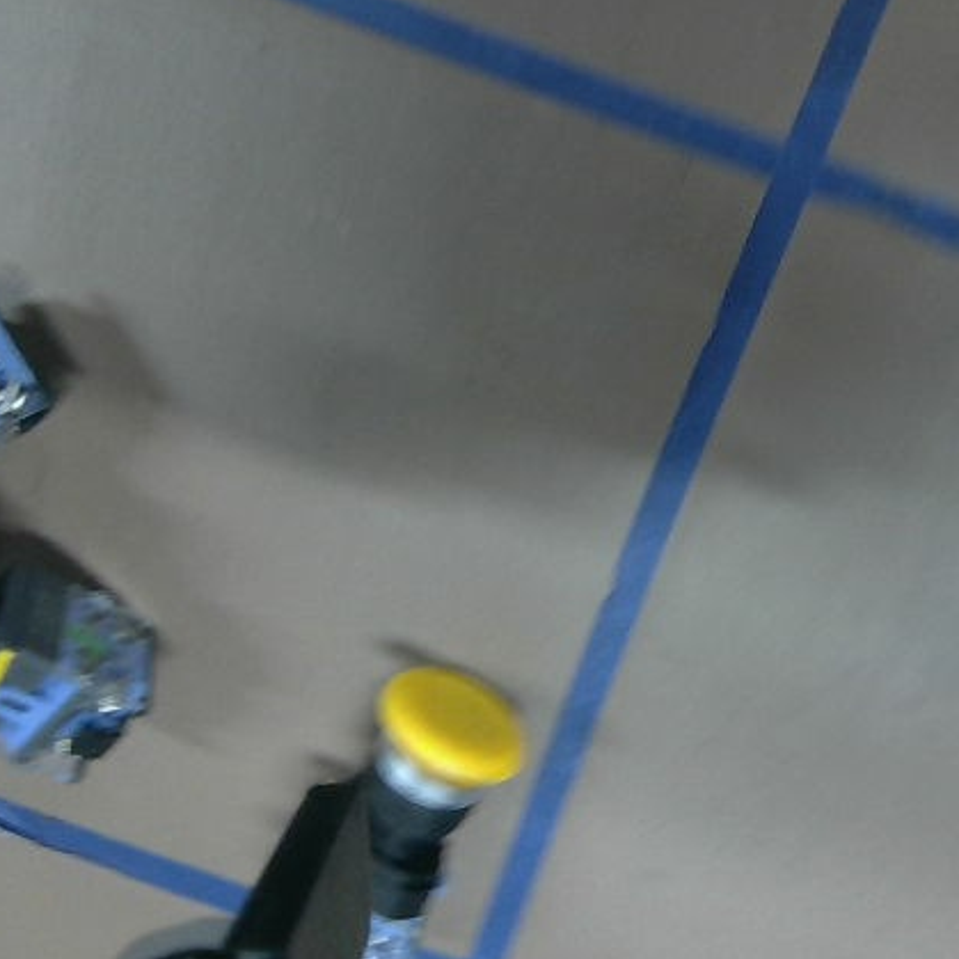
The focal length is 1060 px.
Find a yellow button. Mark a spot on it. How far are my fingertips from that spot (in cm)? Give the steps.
Where the fingertips would meet: at (681, 801), depth ≈ 16.0 cm
Yellow button: at (442, 719), depth ≈ 26.7 cm
Ahead = object depth - fingertip depth = 26.7 - 16.0 = 10.7 cm
Right of the fingertips ≈ -5.2 cm
Down from the fingertips ≈ 1.8 cm
Distance = sqrt(ahead^2 + right^2 + down^2) = sqrt(10.7^2 + (-5.2)^2 + 1.8^2) = 12.0 cm
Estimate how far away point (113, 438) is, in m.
0.263
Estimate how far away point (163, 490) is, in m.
0.266
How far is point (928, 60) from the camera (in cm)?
24.6
